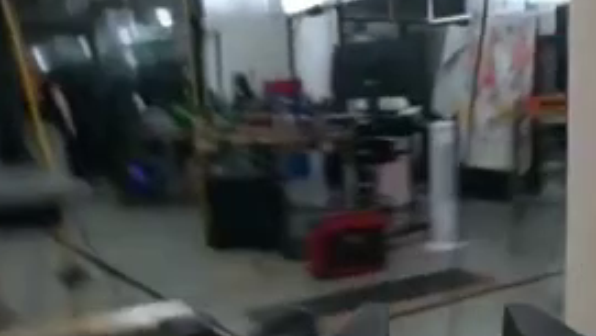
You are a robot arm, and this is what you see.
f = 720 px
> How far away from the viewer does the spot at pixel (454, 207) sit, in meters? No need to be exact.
4.88 m
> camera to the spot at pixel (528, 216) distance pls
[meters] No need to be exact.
4.76 m
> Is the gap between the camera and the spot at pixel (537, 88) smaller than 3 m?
nope
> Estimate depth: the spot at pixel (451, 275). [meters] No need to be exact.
4.26 m
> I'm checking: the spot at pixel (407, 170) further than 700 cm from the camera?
nope
